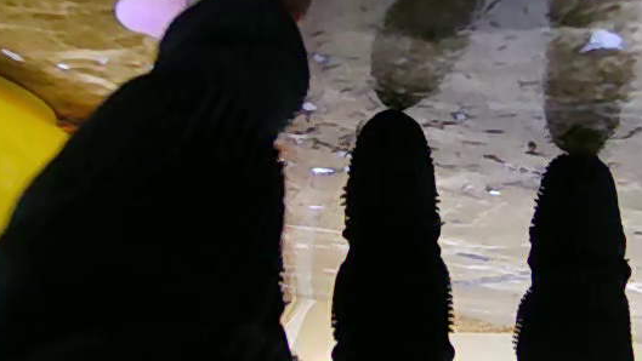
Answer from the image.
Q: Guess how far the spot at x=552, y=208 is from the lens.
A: 13.9 cm
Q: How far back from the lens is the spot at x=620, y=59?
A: 10.8 cm
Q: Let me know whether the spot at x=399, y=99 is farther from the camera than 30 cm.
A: No
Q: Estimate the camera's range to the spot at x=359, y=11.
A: 10.9 cm
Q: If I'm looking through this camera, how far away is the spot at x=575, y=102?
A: 12.6 cm
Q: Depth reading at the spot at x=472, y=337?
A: 55.4 cm
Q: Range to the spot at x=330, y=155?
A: 18.9 cm
